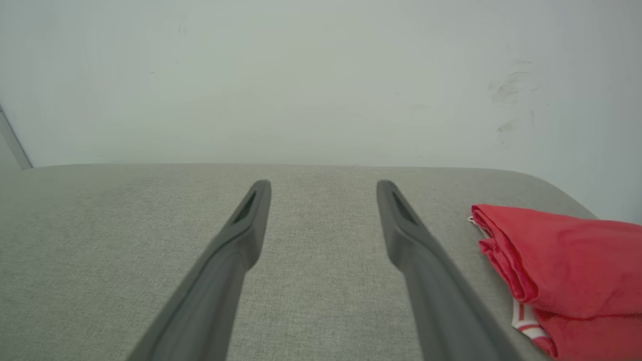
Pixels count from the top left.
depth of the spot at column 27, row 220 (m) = 0.35
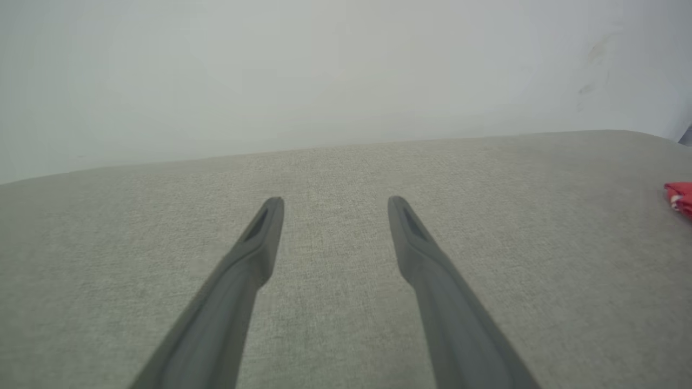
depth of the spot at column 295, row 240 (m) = 0.21
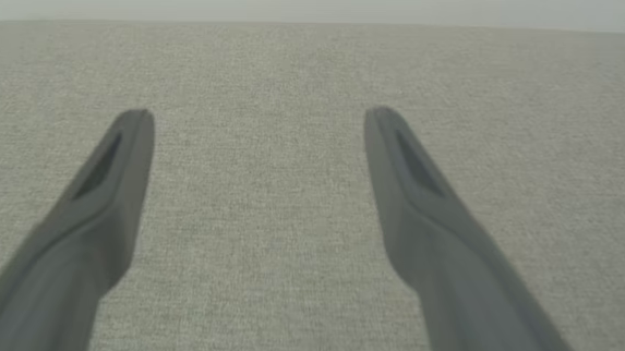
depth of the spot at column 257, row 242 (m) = 0.26
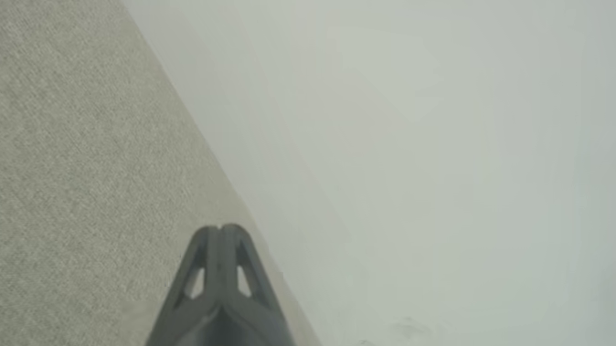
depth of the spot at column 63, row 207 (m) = 0.20
